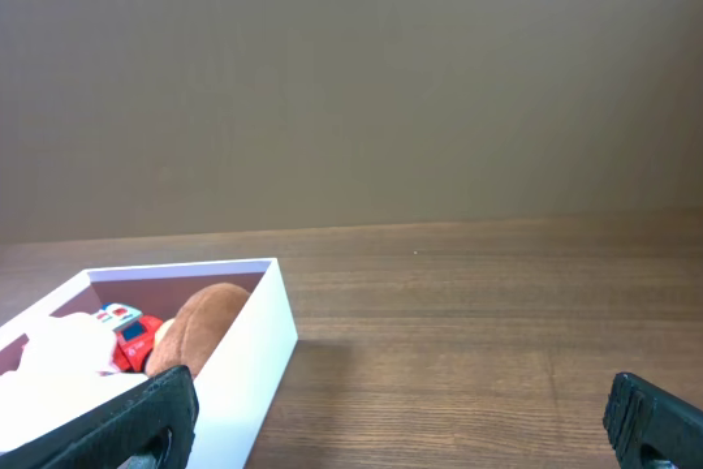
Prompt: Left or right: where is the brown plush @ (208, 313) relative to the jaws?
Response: left

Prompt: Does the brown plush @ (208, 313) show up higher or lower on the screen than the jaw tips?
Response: higher

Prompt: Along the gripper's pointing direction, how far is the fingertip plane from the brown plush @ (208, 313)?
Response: about 19 cm

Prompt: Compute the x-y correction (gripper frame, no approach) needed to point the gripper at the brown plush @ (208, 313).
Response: left by 15 cm and down by 12 cm

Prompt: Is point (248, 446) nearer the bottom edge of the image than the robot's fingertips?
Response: yes

